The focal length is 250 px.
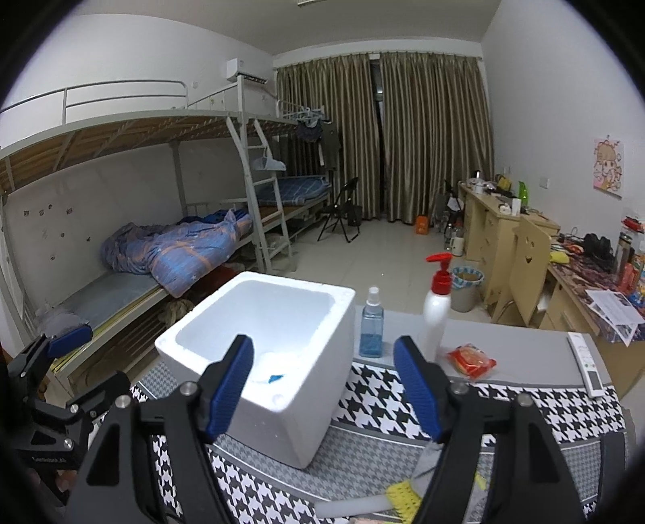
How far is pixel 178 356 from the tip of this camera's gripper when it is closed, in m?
0.166

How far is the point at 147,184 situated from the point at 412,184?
11.122ft

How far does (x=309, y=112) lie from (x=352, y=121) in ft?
2.800

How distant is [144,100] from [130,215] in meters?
1.199

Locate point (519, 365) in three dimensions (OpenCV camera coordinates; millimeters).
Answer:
(360, 167, 322)

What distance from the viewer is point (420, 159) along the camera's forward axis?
313.3 cm

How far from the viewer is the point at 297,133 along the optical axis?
264.2 centimetres

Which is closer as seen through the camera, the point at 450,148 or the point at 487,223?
the point at 487,223

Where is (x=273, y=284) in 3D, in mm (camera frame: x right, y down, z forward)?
(-65, 14, 326)

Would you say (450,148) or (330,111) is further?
(330,111)

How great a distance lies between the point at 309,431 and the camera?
0.214 m

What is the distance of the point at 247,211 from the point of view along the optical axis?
2.059 m

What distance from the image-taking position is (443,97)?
100.15 inches

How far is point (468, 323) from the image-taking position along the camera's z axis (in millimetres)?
450

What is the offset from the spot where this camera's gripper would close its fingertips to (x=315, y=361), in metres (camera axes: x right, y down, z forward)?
(-0.008, 0.037, 0.071)

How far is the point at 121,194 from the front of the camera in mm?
1592

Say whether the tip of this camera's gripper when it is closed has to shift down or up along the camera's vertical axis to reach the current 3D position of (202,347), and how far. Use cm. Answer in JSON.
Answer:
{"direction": "down", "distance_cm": 5.3}

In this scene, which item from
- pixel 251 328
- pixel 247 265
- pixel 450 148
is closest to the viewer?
pixel 251 328

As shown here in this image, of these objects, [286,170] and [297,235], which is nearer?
[297,235]

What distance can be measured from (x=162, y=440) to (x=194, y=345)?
18.4 cm

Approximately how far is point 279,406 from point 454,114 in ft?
12.943

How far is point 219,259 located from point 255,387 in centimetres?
143.8

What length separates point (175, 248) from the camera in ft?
4.213

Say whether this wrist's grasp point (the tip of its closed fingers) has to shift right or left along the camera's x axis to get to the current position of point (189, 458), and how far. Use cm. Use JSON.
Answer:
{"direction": "left", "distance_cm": 3.5}

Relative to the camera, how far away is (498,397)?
0.924 ft

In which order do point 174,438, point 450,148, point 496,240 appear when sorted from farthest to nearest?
point 450,148
point 496,240
point 174,438

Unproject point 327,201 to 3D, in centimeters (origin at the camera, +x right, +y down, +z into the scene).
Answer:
(6.5, -115.3, 381.6)
